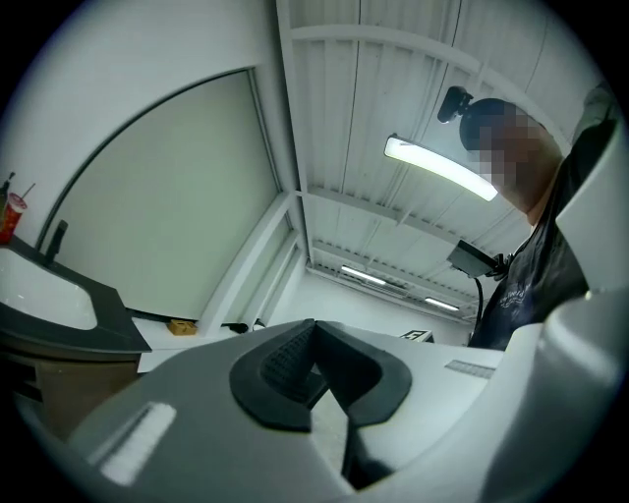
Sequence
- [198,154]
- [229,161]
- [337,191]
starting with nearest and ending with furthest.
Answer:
[198,154] < [229,161] < [337,191]

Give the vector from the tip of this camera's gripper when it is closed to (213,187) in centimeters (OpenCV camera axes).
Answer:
(-81.7, -56.7, 93.2)

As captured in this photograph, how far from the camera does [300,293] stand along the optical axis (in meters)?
4.561

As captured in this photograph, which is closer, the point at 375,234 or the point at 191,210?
the point at 191,210

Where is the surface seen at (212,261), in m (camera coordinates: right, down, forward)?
(-0.978, 0.122, 1.304)

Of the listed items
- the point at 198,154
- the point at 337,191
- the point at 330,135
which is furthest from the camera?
the point at 337,191

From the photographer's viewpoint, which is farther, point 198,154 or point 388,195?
point 388,195

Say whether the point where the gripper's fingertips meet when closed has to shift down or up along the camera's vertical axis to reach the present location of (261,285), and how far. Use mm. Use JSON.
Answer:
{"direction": "down", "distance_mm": 573}

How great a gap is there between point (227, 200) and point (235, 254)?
652mm

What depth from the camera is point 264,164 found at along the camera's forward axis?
5.046 ft

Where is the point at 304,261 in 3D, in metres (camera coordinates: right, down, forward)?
(-0.238, 0.363, 4.323)

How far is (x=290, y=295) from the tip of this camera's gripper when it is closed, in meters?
4.082

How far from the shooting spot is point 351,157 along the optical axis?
1536 millimetres

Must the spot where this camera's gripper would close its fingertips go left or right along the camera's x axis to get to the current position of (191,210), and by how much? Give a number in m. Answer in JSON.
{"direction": "left", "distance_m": 0.918}

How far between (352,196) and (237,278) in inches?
73.29

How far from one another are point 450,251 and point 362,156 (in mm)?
2144

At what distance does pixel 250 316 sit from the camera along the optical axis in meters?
2.216

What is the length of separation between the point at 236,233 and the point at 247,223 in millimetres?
193

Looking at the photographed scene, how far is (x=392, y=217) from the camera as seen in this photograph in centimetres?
187.7

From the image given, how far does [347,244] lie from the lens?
325.0 cm

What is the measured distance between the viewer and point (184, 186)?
0.794 metres

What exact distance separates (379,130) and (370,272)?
3344 millimetres

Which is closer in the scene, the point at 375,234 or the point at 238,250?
the point at 238,250

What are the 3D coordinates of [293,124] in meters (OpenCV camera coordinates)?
(-0.191, -1.268, 1.237)

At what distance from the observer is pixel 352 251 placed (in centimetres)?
347.7

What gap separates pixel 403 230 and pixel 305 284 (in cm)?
337.6

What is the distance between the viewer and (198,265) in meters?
1.139
